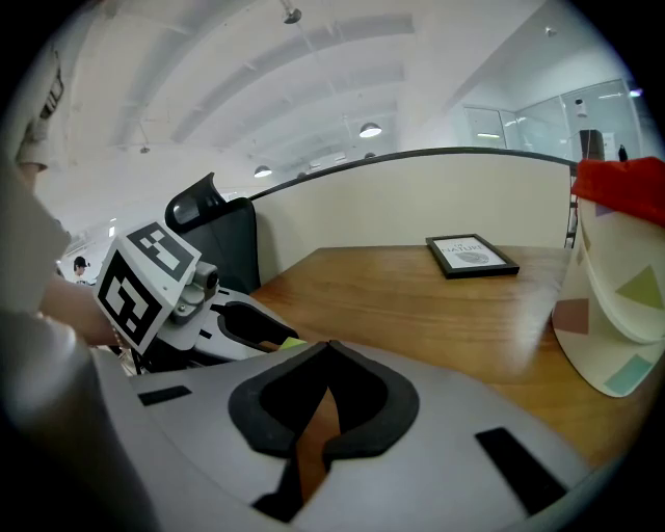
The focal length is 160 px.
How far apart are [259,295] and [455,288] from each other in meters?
0.412

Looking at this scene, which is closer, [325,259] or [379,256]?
[379,256]

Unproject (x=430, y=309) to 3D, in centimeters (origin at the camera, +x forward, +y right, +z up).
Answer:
(19.7, 14.5, -6.5)

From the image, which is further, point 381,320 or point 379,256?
point 379,256

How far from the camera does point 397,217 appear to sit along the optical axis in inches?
18.91

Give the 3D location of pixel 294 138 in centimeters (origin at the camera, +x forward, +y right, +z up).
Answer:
(382.6, -102.6, 369.2)

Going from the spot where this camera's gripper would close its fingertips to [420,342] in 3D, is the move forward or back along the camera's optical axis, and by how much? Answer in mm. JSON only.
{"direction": "forward", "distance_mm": 50}

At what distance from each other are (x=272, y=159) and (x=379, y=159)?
18.760 feet

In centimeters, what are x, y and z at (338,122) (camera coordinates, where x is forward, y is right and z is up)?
(339.9, 23.9, 387.7)

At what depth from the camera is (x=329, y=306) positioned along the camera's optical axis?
0.877ft

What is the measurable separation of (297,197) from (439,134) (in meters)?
3.622

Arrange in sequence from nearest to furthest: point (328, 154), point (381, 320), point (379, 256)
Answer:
1. point (381, 320)
2. point (379, 256)
3. point (328, 154)

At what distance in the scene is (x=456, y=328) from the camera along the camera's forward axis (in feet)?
0.503

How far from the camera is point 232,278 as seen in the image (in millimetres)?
559

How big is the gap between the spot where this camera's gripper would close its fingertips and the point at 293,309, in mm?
188

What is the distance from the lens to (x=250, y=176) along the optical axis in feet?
14.722

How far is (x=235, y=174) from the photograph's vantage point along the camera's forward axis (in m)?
4.074

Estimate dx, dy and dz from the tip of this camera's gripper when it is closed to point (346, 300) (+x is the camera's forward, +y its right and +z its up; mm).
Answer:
(163, 37, -12)

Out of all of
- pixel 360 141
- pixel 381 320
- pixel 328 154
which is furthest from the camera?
pixel 328 154

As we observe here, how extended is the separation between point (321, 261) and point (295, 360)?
40.5cm

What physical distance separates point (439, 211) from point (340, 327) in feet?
1.604

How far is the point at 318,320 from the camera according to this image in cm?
23.9

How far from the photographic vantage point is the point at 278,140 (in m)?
3.764

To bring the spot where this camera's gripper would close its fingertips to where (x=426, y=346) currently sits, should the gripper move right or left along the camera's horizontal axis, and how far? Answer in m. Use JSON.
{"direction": "right", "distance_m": 0.117}

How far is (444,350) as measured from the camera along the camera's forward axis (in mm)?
136

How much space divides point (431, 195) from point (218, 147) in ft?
17.652

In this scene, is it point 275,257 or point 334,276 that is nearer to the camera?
point 334,276
